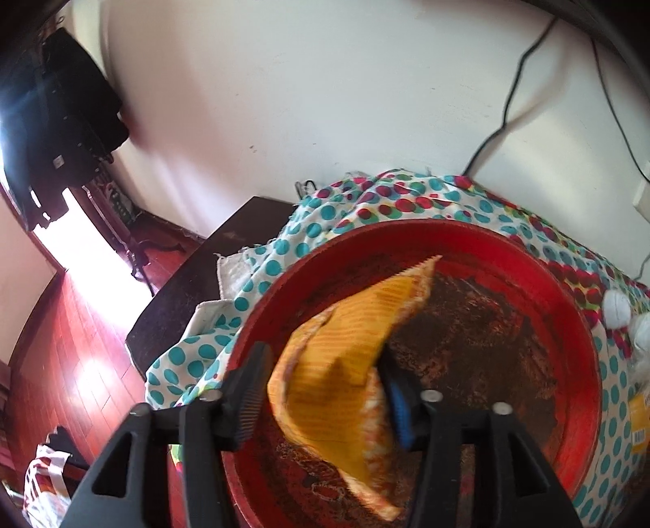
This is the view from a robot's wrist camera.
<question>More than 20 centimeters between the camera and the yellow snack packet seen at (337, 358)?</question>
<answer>No.</answer>
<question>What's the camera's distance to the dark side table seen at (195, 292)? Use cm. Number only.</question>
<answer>45.1</answer>
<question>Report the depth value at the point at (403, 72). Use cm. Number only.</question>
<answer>23.6</answer>
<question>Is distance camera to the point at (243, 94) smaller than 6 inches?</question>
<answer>No.</answer>
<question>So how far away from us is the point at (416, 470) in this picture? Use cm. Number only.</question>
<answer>13.1</answer>
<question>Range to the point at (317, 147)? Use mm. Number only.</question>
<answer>418</answer>
